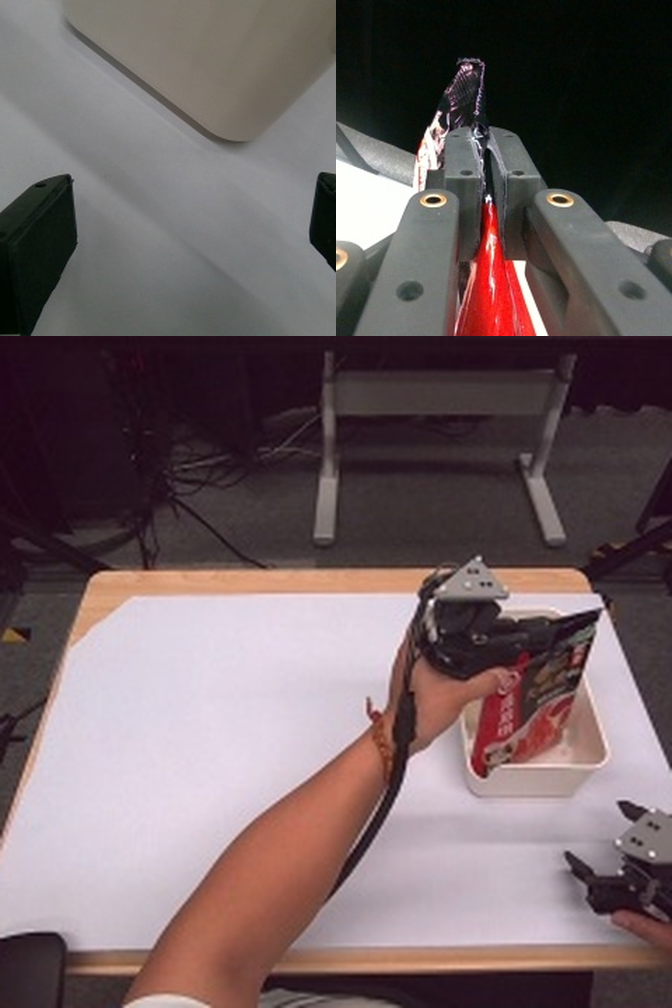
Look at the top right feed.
What's the range from the camera to the spot at 654,16 in inches?
Approximately 37.8 inches.
what depth is the spot at 526,189 at
In inches, please.
Roughly 3.4 inches from the viewpoint.
Checking: how far is the spot at 559,22 from my camera right now in inches?
39.3 inches from the camera.
distance from camera to the spot at 510,209 in inches?
Depth: 3.4 inches.
